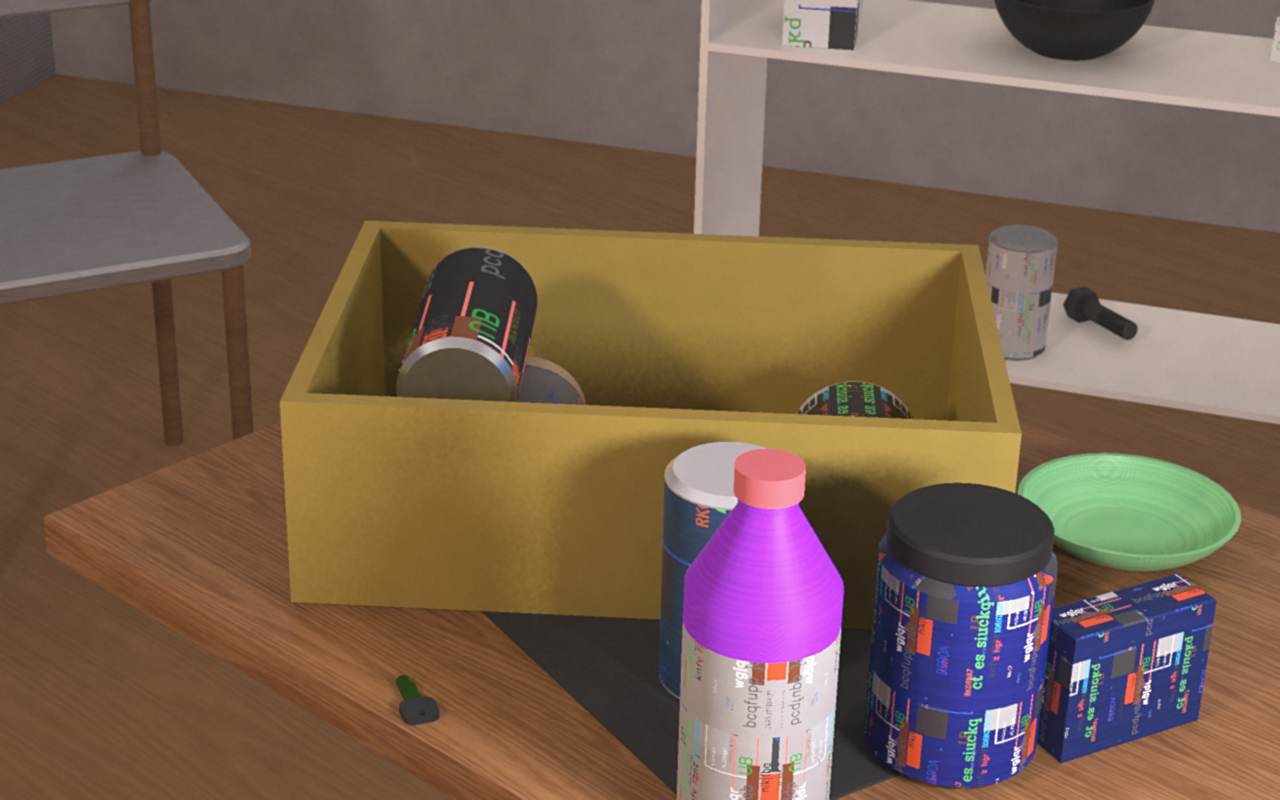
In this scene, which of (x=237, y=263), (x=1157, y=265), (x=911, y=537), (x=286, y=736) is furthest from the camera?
(x=1157, y=265)

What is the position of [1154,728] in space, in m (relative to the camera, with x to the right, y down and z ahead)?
(0.255, 0.163, 1.079)

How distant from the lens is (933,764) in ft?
3.356

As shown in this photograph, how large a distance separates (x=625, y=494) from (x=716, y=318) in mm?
252

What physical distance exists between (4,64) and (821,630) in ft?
13.640

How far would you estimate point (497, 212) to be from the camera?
419.7cm

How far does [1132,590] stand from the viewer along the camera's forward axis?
1.068m

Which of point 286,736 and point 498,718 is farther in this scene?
point 286,736

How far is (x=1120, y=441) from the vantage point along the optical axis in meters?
3.363

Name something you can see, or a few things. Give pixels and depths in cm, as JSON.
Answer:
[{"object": "bottle", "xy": [760, 646], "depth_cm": 91.7}, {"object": "key", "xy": [415, 704], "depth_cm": 108.5}]

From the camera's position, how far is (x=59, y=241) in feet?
9.135

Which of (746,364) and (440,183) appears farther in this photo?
(440,183)

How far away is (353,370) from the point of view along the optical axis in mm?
1273

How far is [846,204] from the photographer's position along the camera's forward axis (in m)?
4.277

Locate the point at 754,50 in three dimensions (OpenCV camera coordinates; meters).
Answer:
(0.109, -0.333, 2.078)

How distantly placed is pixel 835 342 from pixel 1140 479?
20.6cm

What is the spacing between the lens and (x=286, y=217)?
4149 millimetres

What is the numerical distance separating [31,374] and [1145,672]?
273.4cm
